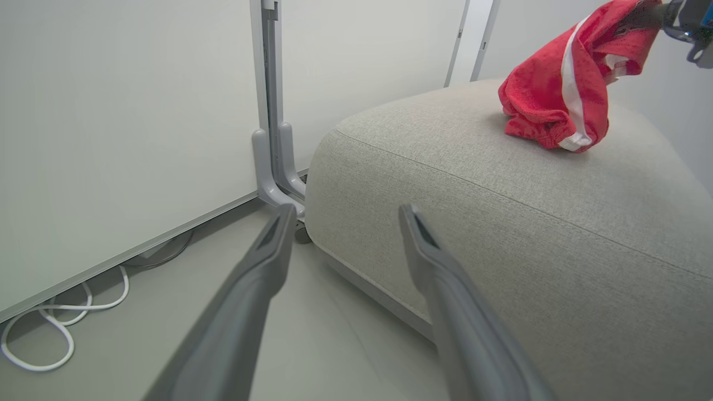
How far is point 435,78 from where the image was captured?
1.307 m

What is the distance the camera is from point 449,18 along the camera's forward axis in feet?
3.827

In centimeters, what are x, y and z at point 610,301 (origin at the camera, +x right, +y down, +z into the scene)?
(23.6, 10.1, 24.2)

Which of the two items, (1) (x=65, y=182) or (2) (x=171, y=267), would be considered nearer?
(1) (x=65, y=182)

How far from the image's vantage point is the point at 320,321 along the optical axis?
1.680 feet

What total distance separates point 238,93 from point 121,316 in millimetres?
480

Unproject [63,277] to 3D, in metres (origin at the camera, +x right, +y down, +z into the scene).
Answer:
(-0.496, 0.143, 0.433)

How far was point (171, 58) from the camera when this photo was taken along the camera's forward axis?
443mm

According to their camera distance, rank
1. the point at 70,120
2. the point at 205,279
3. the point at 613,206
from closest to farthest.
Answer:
1. the point at 613,206
2. the point at 70,120
3. the point at 205,279

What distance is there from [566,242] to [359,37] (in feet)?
2.461

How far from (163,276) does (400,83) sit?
0.991 metres

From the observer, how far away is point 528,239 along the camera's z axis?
277 millimetres

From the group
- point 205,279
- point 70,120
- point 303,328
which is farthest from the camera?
point 205,279

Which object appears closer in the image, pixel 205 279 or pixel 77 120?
pixel 77 120

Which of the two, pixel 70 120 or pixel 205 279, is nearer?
pixel 70 120

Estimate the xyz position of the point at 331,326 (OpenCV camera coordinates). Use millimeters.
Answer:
(-46, 249, 505)

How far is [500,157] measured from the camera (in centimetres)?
33.3

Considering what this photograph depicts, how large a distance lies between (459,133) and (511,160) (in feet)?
0.266

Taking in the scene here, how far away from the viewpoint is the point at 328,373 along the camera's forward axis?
0.439 meters

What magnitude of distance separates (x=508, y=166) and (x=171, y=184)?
0.583 metres

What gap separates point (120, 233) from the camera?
19.03 inches

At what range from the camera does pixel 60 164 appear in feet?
1.241

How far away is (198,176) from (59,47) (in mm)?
292
